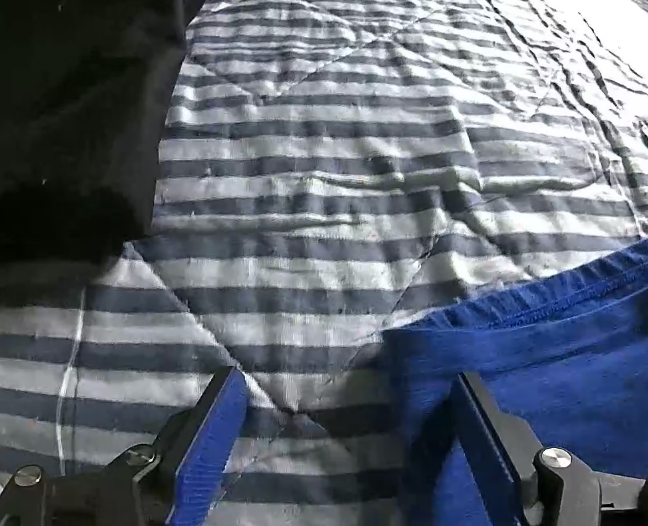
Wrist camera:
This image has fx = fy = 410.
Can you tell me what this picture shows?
A robotic gripper with two blue-padded fingers reaches over a striped quilted cloth, with a piece of blue fabric on the right and something dark at the upper left.
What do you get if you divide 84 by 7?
84 divided by 7 is 12.
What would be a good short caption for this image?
Gripper beside blue fabric on stripes
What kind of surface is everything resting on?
It is a quilted cloth with grey and white stripes, a bit wrinkled.
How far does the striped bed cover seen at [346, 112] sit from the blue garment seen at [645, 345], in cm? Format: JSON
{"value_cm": 17.5}
